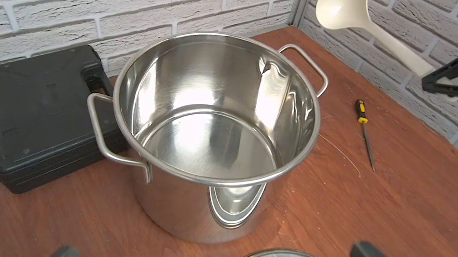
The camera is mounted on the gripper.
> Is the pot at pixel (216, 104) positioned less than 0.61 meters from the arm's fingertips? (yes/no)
yes
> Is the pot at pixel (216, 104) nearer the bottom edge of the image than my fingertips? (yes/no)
no
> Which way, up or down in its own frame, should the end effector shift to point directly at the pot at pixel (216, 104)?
down
